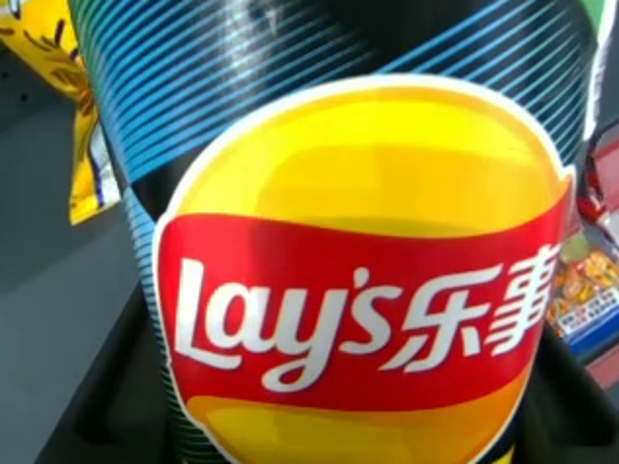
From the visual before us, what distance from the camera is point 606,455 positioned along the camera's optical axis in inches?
2.76

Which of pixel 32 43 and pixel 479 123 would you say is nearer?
pixel 479 123

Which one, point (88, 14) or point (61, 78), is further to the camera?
point (61, 78)

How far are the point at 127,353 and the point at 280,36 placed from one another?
53 millimetres

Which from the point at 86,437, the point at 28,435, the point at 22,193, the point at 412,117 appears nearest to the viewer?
the point at 412,117

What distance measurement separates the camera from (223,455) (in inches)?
2.49

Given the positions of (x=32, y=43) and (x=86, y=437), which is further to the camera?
(x=32, y=43)

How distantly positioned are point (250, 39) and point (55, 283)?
0.366 m

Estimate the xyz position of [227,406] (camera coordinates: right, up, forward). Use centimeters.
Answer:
(-0.8, -1.7, 6.0)

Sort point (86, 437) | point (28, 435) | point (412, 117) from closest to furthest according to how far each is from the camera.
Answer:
point (412, 117) → point (86, 437) → point (28, 435)

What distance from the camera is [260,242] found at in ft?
0.172

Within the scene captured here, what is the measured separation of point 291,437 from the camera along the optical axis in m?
0.060

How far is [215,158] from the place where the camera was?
0.051m

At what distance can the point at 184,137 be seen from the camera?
0.051m

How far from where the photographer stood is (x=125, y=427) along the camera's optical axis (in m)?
0.072

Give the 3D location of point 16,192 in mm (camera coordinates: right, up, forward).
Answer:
(-204, 28, 436)

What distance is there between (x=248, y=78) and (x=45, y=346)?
1.136ft

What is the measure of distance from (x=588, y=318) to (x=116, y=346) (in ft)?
2.254

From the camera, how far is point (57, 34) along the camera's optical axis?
1.158ft

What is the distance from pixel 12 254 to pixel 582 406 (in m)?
0.393

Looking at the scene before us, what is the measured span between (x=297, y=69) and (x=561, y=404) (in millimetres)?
57

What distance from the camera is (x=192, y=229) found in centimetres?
5.4

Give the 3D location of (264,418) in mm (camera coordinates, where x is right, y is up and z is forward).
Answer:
(-4, -18, 60)
